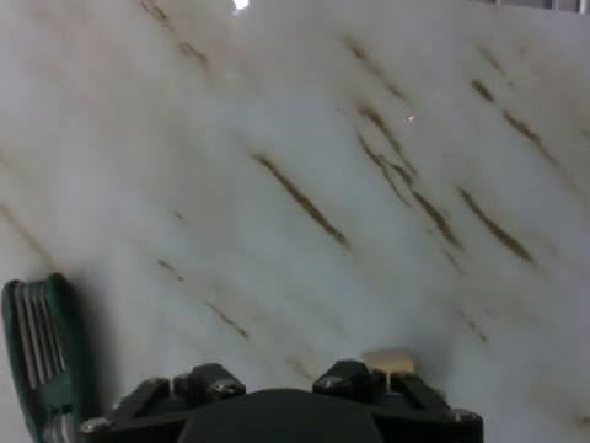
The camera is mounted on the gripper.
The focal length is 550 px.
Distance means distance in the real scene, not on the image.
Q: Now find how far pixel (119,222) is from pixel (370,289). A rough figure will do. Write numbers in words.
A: One hundred seventy-five millimetres.
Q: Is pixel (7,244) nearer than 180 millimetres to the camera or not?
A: No.
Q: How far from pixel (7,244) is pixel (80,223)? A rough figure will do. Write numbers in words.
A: Fifty millimetres.
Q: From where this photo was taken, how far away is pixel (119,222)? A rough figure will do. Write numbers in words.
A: Three hundred seventy-one millimetres.
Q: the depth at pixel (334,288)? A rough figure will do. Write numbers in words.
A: Three hundred seventy-seven millimetres.
